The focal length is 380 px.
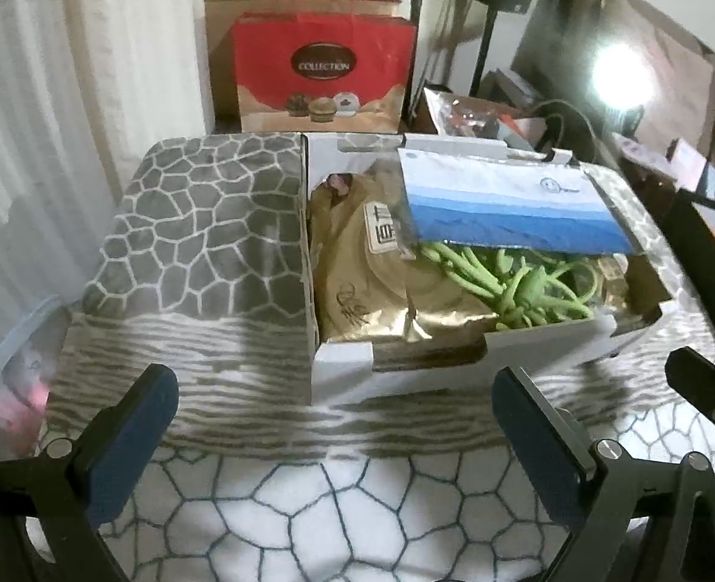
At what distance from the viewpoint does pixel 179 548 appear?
0.141 m

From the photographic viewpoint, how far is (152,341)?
0.695 feet

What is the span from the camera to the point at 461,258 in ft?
0.645

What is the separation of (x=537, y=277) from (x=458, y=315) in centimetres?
5.9

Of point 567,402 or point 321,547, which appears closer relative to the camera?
point 321,547

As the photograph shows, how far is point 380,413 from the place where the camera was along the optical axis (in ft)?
0.665

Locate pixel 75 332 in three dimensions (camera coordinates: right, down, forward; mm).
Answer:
(-195, 32, 205)

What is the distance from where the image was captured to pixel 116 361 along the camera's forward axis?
200mm

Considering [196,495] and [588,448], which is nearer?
[588,448]

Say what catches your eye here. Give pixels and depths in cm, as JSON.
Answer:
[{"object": "white cardboard box", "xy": [398, 378], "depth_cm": 17.7}, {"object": "blue-and-white pouch", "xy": [507, 204], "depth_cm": 22.9}, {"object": "patterned cloth", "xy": [337, 509], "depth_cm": 16.8}]

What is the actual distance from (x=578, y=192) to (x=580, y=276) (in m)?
0.087

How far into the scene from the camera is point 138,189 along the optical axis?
29.3 cm

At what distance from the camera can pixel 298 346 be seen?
22.3 centimetres

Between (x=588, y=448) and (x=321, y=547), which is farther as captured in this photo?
(x=321, y=547)

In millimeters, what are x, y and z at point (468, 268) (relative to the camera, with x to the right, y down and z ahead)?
(60, -11, 194)

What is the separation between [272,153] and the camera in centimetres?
33.9

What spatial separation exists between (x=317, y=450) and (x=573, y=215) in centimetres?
23.1

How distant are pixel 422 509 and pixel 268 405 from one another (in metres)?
0.102
